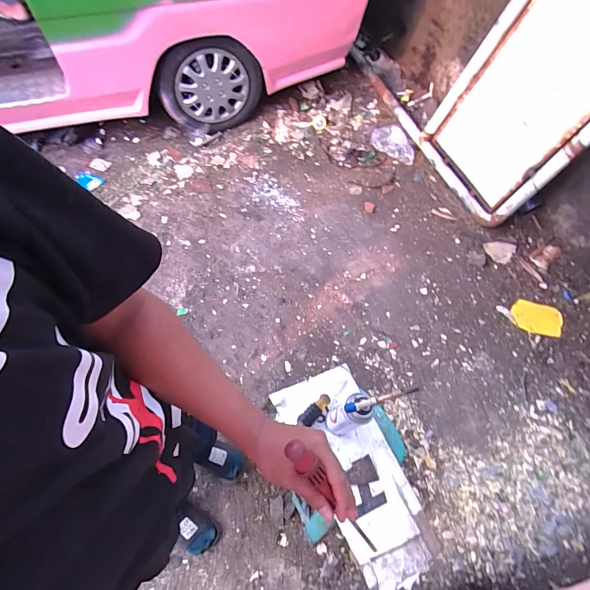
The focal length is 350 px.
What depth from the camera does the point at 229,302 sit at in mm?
1519

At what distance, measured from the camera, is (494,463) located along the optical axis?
1.205 meters

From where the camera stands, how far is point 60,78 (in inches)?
60.23

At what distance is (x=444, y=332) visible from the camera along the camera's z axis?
1440 mm

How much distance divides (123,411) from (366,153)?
189.4cm

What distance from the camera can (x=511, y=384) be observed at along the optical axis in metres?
1.337

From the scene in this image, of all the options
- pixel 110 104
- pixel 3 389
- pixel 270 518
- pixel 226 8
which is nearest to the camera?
pixel 3 389

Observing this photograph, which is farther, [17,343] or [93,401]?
[93,401]

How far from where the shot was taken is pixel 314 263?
159.1 cm

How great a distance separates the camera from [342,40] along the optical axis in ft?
6.046

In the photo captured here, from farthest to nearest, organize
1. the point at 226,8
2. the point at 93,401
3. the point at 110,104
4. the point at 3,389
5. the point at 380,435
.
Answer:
the point at 110,104 > the point at 226,8 > the point at 380,435 > the point at 93,401 > the point at 3,389

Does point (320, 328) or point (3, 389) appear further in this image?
point (320, 328)

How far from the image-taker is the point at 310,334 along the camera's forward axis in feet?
4.856

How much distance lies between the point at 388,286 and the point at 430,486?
760mm

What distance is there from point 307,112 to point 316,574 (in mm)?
2160

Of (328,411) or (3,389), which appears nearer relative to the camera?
(3,389)

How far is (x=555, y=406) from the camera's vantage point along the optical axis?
1305 mm

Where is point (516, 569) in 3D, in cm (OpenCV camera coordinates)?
(67.9, 84.1, 107.7)

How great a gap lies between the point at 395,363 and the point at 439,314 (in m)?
0.293

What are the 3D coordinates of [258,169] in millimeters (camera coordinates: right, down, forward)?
(-190, -647, 1814)

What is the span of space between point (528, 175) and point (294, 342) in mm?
1216

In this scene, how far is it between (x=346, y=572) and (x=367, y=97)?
2.231 m

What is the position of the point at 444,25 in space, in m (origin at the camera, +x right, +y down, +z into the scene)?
(0.798, -1.438, 1.877)
